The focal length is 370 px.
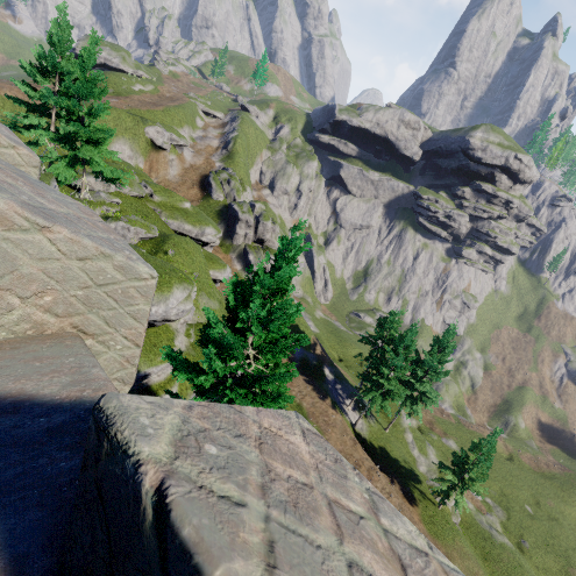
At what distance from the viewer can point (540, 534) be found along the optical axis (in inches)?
1676

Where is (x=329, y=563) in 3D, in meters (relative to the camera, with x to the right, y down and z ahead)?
(0.12, 0.80, 1.02)

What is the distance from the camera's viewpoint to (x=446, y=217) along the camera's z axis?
7709cm

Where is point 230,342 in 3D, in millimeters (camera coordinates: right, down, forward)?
(-1696, 1692, 11277)

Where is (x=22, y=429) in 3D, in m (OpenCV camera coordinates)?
(-1.37, 0.74, 1.94)

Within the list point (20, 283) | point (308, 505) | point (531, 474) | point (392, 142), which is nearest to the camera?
point (308, 505)

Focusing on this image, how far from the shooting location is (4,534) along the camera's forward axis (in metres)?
1.49

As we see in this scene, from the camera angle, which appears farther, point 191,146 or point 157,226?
point 191,146

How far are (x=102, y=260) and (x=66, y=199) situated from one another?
1.11m

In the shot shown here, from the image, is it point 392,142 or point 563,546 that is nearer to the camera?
point 563,546

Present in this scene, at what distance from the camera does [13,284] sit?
7.86 feet

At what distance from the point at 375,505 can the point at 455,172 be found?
8743cm

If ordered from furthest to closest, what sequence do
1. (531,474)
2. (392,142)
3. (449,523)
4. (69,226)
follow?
1. (392,142)
2. (531,474)
3. (449,523)
4. (69,226)

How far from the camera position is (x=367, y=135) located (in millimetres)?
80307

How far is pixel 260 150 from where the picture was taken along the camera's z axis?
7530cm

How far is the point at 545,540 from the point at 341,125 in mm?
77621

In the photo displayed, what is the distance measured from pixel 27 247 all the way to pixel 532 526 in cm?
6043

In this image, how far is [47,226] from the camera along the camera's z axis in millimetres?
2379

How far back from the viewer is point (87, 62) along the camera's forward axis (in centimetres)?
2102

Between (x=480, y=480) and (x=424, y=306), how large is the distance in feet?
163

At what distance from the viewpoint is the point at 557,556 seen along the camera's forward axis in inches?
1585

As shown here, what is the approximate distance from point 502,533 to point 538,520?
10744mm

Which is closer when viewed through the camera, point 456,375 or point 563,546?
point 563,546
